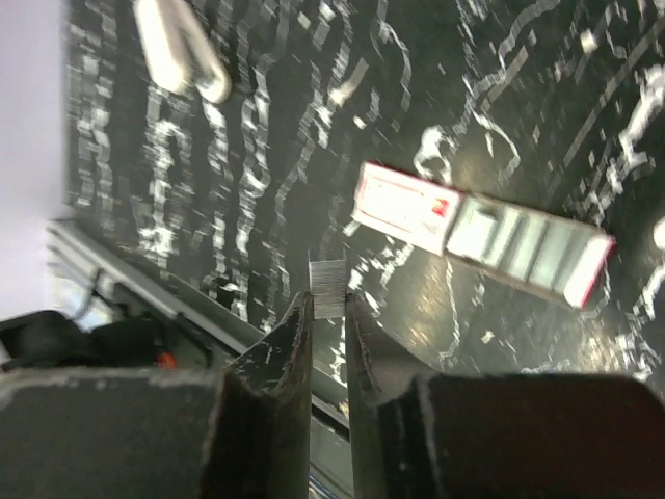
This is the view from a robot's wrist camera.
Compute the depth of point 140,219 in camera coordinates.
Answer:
The camera is 18.5 in from point 140,219.
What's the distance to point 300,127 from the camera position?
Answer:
The camera is 12.3 in from point 300,127.
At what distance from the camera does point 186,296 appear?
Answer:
Maybe 17.4 in.
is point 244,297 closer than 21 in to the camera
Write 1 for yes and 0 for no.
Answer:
1
